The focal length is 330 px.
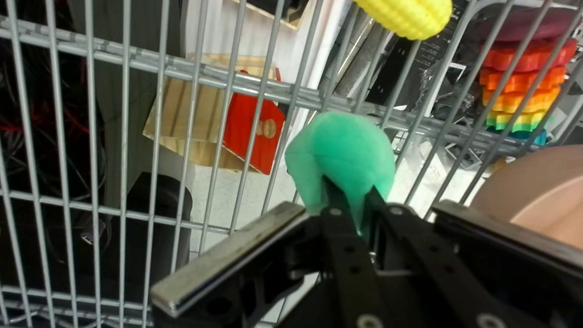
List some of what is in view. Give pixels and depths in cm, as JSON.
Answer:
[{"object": "pot", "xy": [510, 193], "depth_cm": 19.0}, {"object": "soft green toy", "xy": [348, 140], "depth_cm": 16.3}]

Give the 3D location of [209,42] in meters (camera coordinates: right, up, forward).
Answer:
(-0.148, 0.221, 0.601)

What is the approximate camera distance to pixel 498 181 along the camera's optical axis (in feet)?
0.67

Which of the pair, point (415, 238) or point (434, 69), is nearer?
point (415, 238)

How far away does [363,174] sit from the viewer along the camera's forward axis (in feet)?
0.51

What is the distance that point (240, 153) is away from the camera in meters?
0.38

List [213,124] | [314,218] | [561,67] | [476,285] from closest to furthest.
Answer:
[476,285] < [314,218] < [213,124] < [561,67]

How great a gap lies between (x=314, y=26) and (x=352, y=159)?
8.4 centimetres

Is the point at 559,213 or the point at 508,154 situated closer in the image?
the point at 559,213

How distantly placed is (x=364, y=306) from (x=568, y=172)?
0.16 meters

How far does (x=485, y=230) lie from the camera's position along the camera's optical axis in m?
0.11

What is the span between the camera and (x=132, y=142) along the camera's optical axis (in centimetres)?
42.0

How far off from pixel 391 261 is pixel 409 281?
0.02m

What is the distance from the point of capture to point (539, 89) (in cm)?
57.9

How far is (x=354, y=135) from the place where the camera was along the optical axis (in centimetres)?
16.5

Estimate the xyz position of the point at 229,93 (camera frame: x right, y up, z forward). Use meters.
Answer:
(-0.039, 0.046, 0.213)

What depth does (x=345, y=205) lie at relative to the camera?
0.13m

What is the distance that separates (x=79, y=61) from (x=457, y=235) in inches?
14.81
